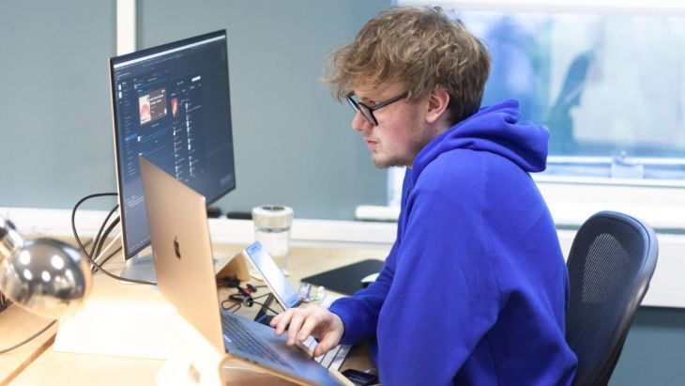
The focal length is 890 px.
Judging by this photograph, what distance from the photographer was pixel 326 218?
8.68ft

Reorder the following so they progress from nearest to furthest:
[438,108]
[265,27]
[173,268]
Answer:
1. [173,268]
2. [438,108]
3. [265,27]

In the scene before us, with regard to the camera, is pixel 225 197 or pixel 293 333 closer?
pixel 293 333

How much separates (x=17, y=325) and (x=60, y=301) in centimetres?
86

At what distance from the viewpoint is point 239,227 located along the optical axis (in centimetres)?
259

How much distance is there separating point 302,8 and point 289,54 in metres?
0.13

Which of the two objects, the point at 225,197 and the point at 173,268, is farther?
the point at 225,197

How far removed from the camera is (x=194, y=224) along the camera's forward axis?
1.18 metres

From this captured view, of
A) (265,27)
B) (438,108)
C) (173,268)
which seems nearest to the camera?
(173,268)

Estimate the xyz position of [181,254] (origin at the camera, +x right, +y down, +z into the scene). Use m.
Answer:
(-0.23, 0.09, 1.29)

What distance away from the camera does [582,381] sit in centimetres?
146

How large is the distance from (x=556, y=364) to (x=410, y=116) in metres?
0.50

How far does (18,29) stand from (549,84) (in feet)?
5.14

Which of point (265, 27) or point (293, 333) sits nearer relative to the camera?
point (293, 333)

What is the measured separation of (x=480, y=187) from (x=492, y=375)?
0.31 m

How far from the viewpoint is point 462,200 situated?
4.54 feet

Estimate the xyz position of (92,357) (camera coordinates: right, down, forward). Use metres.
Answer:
(-0.45, 0.30, 1.62)

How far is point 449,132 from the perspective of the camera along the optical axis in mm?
1518

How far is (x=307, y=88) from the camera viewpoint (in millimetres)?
2572

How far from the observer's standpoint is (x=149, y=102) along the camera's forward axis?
1748 millimetres

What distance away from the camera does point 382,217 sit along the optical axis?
261 cm

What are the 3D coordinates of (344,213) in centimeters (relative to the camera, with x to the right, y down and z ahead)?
(1, 6, 264)

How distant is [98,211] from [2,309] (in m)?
0.88
